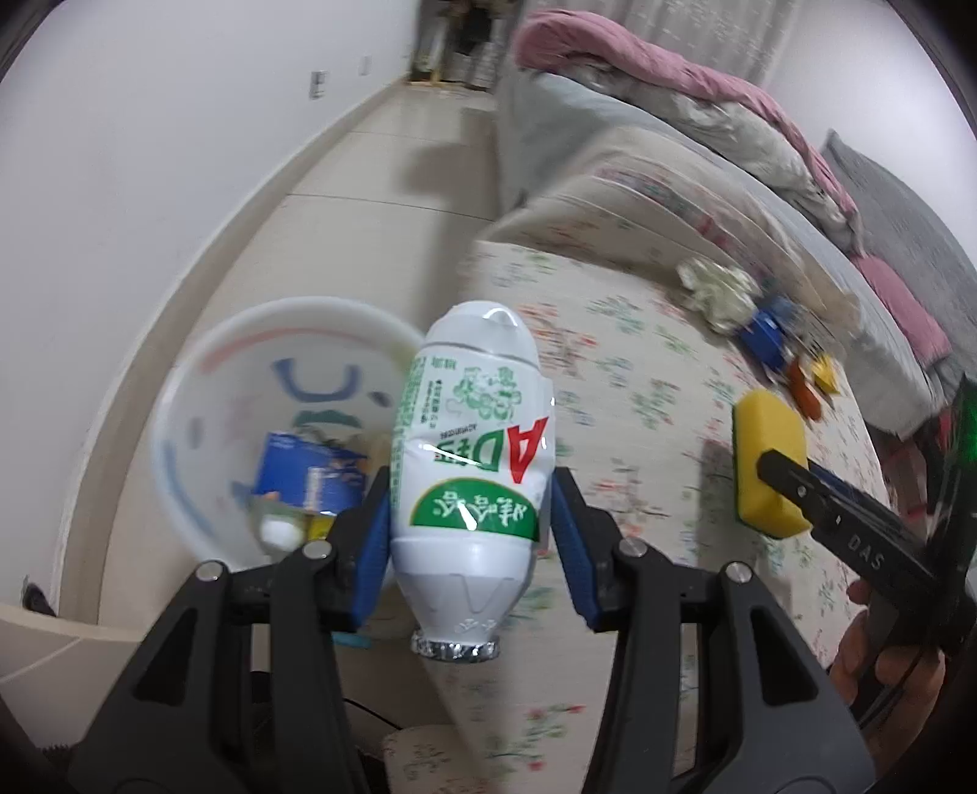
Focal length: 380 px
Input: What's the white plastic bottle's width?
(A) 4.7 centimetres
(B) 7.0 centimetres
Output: (A)
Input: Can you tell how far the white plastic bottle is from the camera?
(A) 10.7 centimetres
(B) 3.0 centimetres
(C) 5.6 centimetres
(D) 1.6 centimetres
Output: (A)
